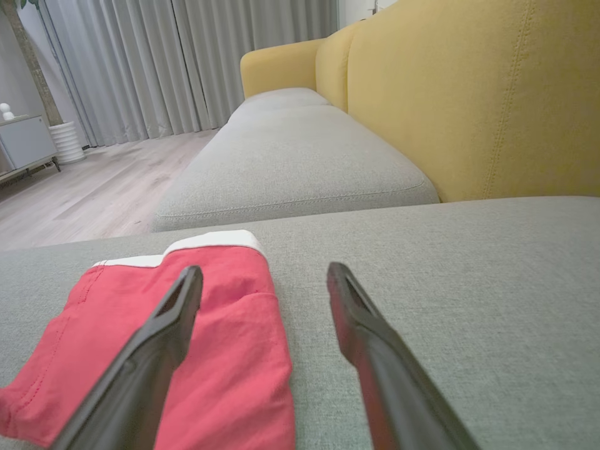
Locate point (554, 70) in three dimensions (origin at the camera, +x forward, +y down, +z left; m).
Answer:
(0.445, -0.201, -0.330)

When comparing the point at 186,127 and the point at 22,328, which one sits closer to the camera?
the point at 22,328

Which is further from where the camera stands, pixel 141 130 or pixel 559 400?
pixel 141 130

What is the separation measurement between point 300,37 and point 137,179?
7.380 feet

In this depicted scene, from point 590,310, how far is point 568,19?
394 mm

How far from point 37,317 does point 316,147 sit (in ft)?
2.06

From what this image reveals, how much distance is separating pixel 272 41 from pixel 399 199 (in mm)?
3240

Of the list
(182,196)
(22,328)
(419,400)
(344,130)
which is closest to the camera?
(419,400)

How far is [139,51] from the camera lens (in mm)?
3138

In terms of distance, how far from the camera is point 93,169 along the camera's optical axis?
8.147 ft

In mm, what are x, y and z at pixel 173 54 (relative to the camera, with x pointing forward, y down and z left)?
(3179, -1776, 1311)

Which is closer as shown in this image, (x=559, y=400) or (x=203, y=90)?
(x=559, y=400)

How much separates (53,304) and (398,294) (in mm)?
311

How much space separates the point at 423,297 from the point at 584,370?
0.10 metres

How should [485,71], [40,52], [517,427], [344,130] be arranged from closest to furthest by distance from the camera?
[517,427], [485,71], [344,130], [40,52]

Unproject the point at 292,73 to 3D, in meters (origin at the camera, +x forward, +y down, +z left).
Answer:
(2.549, -1.197, 0.069)

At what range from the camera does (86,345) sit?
17.1cm

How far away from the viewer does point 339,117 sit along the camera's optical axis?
1120mm

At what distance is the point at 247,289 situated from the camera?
206mm

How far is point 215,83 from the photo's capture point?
10.971 feet

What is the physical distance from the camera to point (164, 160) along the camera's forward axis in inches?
95.78

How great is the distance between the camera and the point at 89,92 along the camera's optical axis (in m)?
3.24

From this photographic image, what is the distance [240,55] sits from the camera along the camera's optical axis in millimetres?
3246
